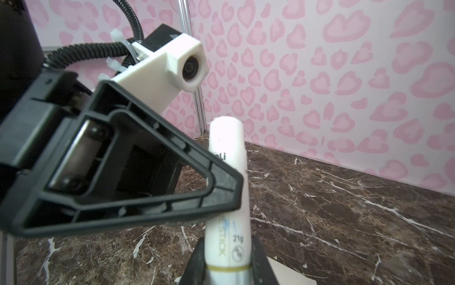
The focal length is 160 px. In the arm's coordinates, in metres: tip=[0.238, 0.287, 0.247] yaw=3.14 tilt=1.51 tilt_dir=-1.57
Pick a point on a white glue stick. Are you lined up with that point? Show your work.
White glue stick: pixel (227, 143)
Spot straight below the gripper: (224, 234)
Gap right in the picture: about 0.007 m
Gap up in the picture: about 0.024 m
Picture right, in the arm's axes = (cos(yaw), sin(yaw)) = (cos(3.14), sin(3.14)) = (-1.000, 0.002)
Picture up, in the arm's axes = (-sin(yaw), cos(yaw)) = (-0.002, -1.000)
Move = gap right * picture right + gap up * picture up = 0.007 * (-1.000, 0.002) + 0.024 * (-0.002, -1.000) = (-0.007, -0.024) m
Goal = tip + move = (0.238, 0.287) + (-0.007, -0.024) = (0.231, 0.263) m
Length of the move = sqrt((-0.007)^2 + (-0.024)^2) = 0.025 m
Lined up (within 0.02 m)? 0.025 >= 0.02, so no
